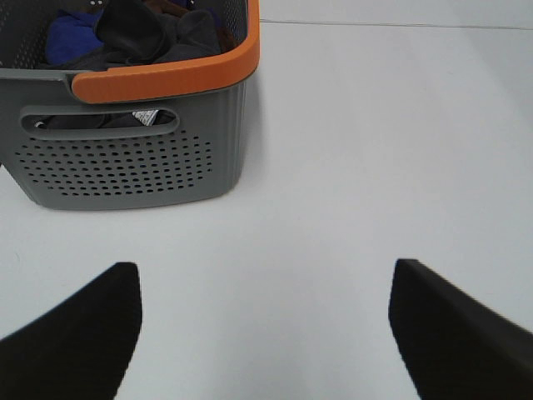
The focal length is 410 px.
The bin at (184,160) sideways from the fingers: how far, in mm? The side offset from the fingertips to the bin at (184,160) works out to 73 millimeters left.
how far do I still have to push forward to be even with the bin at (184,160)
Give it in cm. In the gripper's forward direction, the gap from the tips to the bin at (184,160) measures 27 centimeters.
